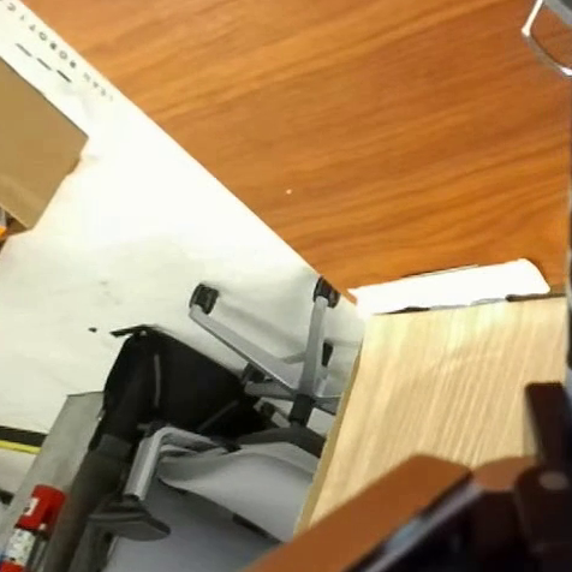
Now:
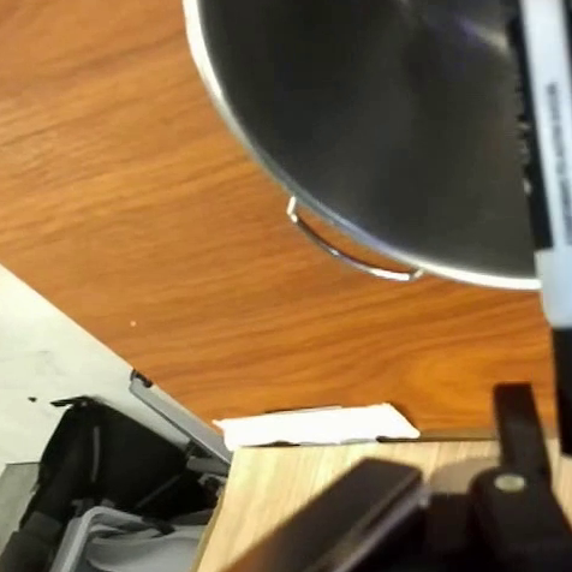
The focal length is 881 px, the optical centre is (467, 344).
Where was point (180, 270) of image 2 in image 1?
[344, 133]
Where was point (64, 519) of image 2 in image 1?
[134, 440]
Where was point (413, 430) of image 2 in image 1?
[544, 285]
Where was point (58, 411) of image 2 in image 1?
[117, 341]
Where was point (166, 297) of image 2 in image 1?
[325, 162]
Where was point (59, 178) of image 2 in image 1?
[245, 44]
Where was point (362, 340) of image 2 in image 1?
[509, 194]
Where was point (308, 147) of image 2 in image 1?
out of view
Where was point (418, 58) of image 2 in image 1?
out of view
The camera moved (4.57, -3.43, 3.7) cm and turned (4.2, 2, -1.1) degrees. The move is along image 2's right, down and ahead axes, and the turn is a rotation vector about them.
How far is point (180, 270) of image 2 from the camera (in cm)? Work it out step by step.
In image 1: (344, 133)
Lens distortion: small
Without the rotation = (344, 133) rotated by (-4.2, -2, 1.1) degrees = (318, 197)
Disparity in x = 318 - 180 = 138 px
Pixels from centre = 318 - 467 = -149 px
Depth = (focal length * move right - pixels from centre * move ahead) / disparity = (881 * 4.57 - (-149) * 3.7) / 138 = (4026.17 - (-551.3)) / 138 = 4577.47 / 138 = 33.2 cm
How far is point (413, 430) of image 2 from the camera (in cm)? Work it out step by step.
In image 1: (544, 285)
Lens distortion: small
Without the rotation = (544, 285) rotated by (-4.2, -2, 1.1) degrees = (513, 351)
Disparity in x = 513 - 413 = 100 px
Pixels from centre = 513 - 467 = 46 px
Depth = (focal length * move right - pixels from centre * move ahead) / disparity = (881 * 4.57 - 46 * 3.7) / 100 = (4026.17 - 170.2) / 100 = 3855.97 / 100 = 38.6 cm
